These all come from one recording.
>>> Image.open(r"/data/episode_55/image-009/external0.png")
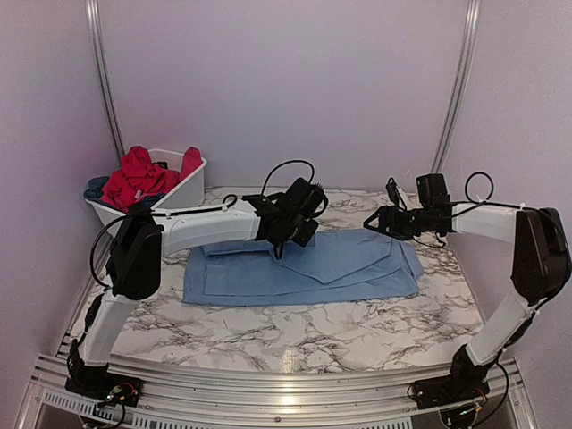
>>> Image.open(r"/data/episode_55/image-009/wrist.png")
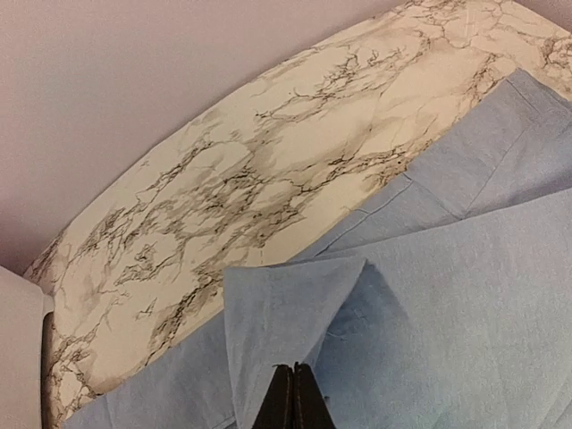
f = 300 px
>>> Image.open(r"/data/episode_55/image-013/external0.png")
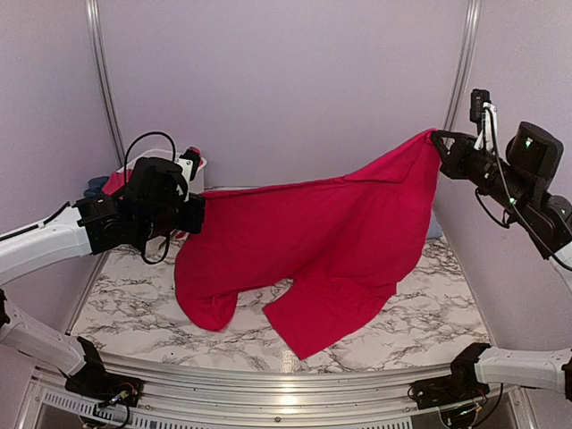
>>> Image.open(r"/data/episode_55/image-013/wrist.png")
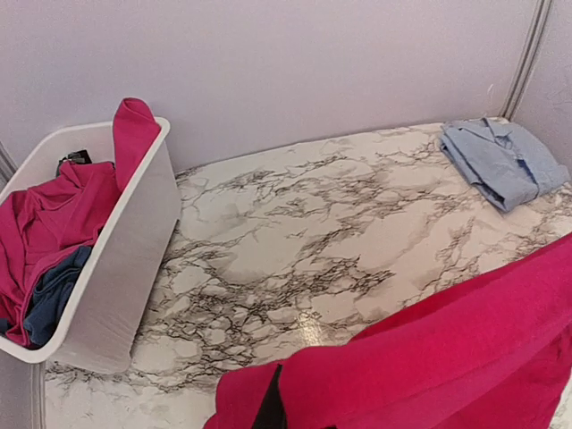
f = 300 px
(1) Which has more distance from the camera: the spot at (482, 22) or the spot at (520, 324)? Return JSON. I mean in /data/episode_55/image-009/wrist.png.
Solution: {"result": "spot at (482, 22)"}
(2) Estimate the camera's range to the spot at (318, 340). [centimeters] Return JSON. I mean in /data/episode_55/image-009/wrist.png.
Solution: {"result_cm": 18.6}
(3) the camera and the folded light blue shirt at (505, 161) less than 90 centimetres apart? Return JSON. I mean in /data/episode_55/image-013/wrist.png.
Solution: {"result": true}
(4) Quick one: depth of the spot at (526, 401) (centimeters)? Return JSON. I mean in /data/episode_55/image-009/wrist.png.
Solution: {"result_cm": 12.9}
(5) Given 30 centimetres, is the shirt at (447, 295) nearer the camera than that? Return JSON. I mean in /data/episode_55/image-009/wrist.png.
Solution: {"result": true}
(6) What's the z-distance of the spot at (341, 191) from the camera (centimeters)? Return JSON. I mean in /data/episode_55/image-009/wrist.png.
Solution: {"result_cm": 26.0}
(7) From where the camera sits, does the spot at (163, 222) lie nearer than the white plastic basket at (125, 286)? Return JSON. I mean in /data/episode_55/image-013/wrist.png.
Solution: {"result": false}
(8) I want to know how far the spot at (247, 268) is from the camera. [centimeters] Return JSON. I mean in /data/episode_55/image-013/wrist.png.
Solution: {"result_cm": 42.3}
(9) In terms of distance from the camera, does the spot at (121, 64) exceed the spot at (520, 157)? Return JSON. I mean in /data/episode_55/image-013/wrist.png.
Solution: {"result": false}
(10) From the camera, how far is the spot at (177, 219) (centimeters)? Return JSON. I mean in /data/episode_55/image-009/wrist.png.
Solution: {"result_cm": 30.7}
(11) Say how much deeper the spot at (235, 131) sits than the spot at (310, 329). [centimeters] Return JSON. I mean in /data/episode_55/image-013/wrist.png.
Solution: {"result_cm": 17.2}
